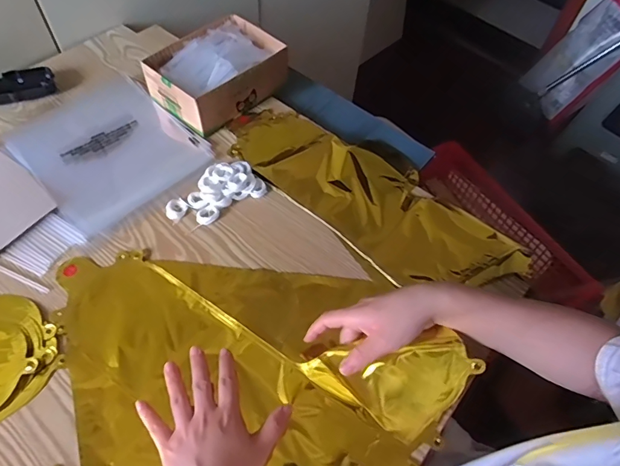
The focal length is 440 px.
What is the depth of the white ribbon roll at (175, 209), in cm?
56.4
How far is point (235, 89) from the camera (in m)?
0.629
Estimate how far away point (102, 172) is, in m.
0.614
